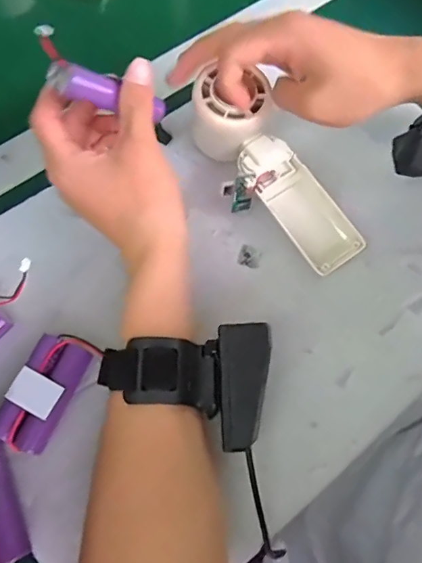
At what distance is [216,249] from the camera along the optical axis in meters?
0.341

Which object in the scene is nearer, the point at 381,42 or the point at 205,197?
the point at 381,42

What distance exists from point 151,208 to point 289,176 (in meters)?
0.118

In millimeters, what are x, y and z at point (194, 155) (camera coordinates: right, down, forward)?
(-13, -99, 360)

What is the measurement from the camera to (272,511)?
0.285 metres

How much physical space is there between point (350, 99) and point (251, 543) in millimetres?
264

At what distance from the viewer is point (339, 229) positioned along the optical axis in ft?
1.103

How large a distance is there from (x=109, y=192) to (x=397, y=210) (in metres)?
0.212

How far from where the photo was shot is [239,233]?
0.346 meters

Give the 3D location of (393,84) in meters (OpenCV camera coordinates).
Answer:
(0.108, -0.116, 0.266)

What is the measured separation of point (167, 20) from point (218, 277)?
62.7 centimetres

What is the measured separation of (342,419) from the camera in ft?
0.987

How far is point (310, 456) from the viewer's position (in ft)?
0.963

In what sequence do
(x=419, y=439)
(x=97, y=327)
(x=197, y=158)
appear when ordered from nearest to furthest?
(x=97, y=327) < (x=197, y=158) < (x=419, y=439)

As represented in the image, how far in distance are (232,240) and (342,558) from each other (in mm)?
252

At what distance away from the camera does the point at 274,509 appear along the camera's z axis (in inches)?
11.25

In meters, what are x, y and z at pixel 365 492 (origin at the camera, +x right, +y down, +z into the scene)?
(0.129, 0.175, 0.399)

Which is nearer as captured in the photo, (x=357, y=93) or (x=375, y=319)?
(x=357, y=93)

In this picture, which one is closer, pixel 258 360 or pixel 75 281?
pixel 258 360

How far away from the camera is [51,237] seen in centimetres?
34.0

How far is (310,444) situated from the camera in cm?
29.6

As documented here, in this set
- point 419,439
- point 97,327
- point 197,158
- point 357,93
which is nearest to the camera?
point 357,93

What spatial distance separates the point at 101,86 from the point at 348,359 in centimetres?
23.2
